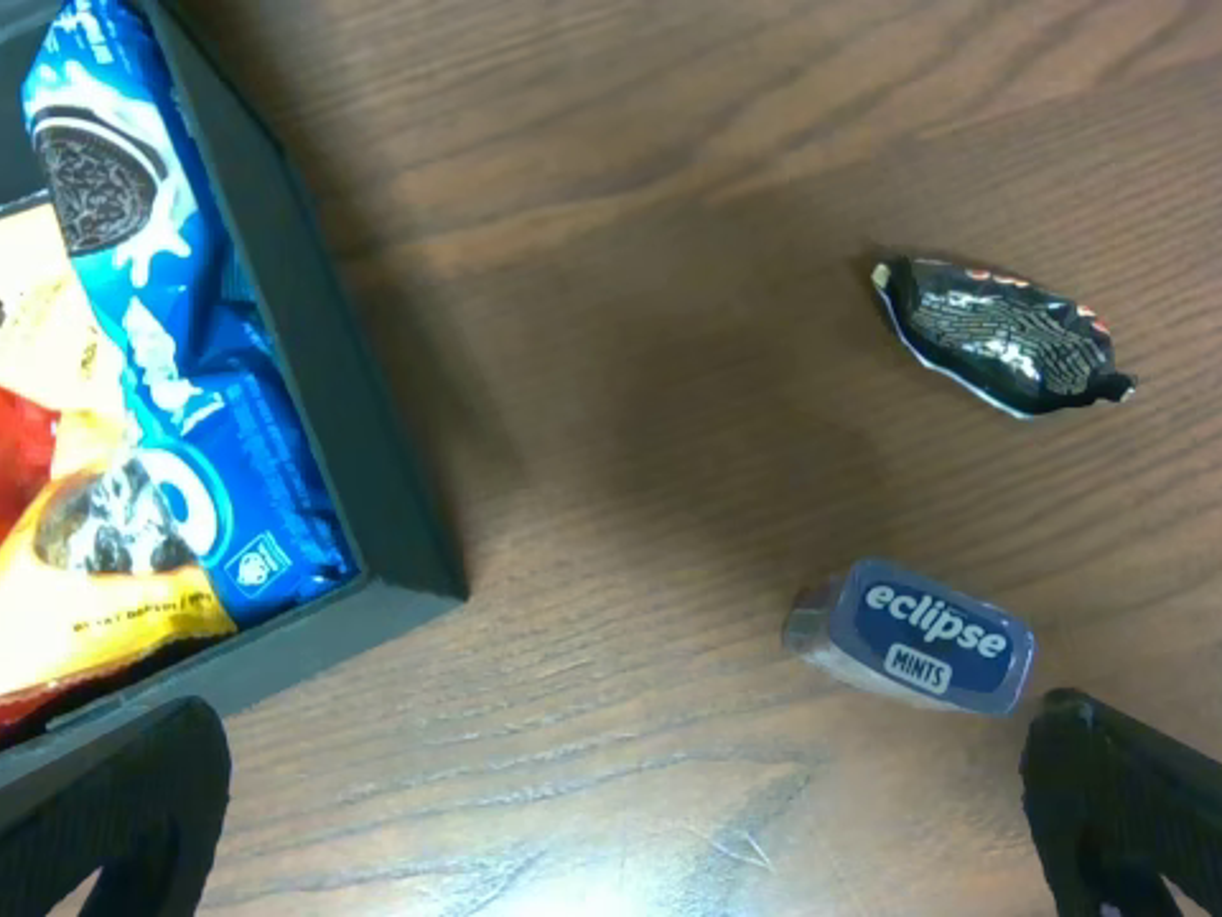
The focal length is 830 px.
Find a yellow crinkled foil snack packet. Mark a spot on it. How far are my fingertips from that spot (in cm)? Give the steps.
Where the fingertips would meet: pixel (617, 757), depth ~ 9.5 cm
Yellow crinkled foil snack packet: pixel (98, 594), depth ~ 21.2 cm
Ahead = object depth - fingertip depth = 21.2 - 9.5 = 11.7 cm
Right of the fingertips ~ -13.4 cm
Down from the fingertips ~ 0.1 cm
Straight-line distance = sqrt(ahead**2 + right**2 + down**2) = sqrt(11.7**2 + (-13.4)**2 + 0.1**2) = 17.8 cm
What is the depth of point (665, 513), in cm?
25.6
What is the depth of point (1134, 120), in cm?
27.7
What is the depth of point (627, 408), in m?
0.265
